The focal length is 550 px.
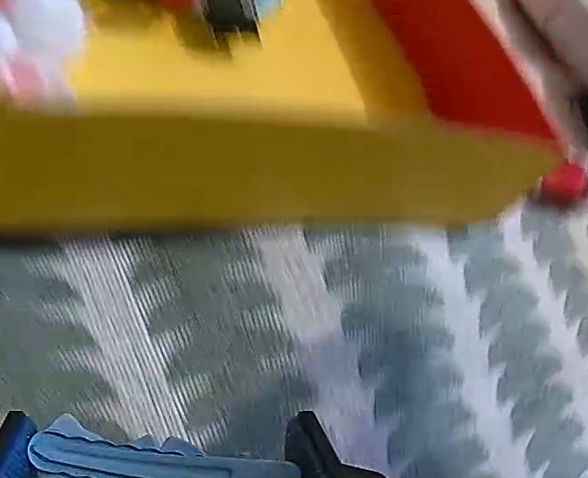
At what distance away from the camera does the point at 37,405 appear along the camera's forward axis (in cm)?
15.1

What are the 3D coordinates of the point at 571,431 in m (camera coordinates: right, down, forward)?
(0.137, 0.085, 0.229)

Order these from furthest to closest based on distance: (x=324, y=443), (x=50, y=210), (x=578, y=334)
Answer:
(x=578, y=334), (x=50, y=210), (x=324, y=443)

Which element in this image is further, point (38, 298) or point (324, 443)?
point (38, 298)

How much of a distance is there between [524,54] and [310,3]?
0.20 m

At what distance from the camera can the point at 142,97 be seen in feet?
0.65

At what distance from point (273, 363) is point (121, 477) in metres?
0.09

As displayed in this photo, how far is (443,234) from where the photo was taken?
9.08 inches

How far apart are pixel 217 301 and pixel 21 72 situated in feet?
0.33

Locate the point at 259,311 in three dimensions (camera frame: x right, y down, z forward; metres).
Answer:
(-0.011, 0.024, 0.188)

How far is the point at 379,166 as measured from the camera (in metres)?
0.18

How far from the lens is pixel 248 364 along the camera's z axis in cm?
18.1

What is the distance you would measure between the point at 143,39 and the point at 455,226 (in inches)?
5.89

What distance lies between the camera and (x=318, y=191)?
7.16 inches

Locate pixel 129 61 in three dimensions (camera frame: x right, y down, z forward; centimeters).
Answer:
(-6.2, -7.1, 20.5)

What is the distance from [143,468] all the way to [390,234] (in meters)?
0.14

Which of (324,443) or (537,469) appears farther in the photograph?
(537,469)

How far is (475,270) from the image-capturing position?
0.24 m

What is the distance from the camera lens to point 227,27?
0.21m

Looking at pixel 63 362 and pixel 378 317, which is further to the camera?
pixel 378 317

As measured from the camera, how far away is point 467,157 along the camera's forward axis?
0.18 metres

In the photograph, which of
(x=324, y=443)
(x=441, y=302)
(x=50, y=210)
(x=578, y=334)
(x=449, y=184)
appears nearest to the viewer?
(x=324, y=443)

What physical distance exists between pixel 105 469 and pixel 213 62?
17.0cm
